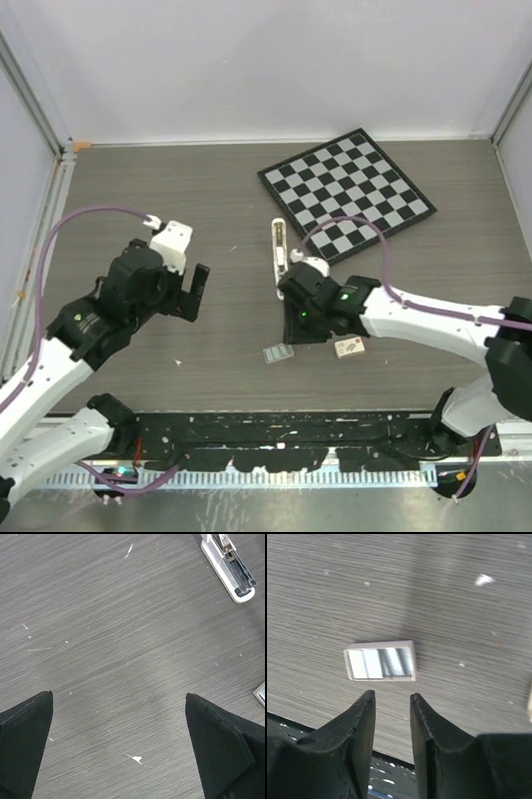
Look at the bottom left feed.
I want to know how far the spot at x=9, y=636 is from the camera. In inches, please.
13.4 inches
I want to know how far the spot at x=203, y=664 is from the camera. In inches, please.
12.9 inches
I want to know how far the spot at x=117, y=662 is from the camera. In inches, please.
13.0 inches
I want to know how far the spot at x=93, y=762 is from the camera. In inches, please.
12.6 inches
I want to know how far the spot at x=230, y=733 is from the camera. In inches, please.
3.4 inches
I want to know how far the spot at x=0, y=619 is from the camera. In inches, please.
13.5 inches
